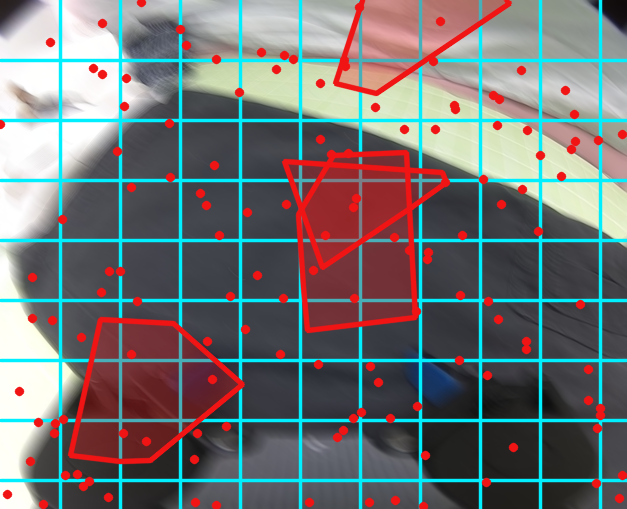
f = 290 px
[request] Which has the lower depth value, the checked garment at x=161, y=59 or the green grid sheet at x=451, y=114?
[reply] green grid sheet
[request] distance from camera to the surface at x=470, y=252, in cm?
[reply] 15.8
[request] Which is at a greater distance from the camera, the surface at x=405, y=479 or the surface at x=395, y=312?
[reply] surface at x=395, y=312
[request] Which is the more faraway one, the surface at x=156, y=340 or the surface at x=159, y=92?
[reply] surface at x=159, y=92
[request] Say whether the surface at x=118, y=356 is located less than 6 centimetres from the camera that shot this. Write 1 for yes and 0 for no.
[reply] 0
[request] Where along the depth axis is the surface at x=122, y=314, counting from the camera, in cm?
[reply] 14.8
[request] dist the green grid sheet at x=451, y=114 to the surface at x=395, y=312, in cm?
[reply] 28.2
